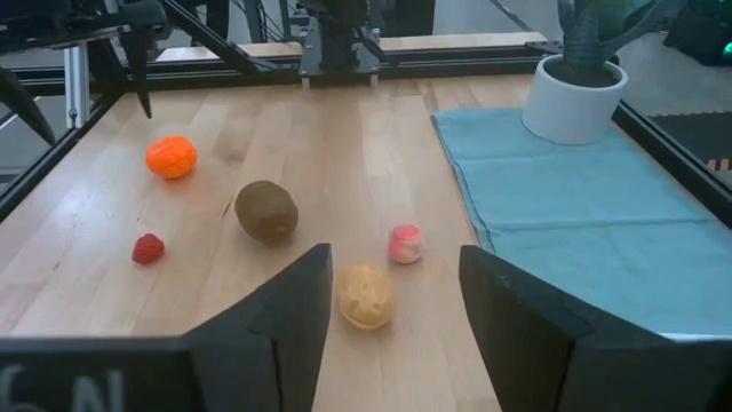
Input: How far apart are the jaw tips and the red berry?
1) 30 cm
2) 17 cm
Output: 1) 30 cm
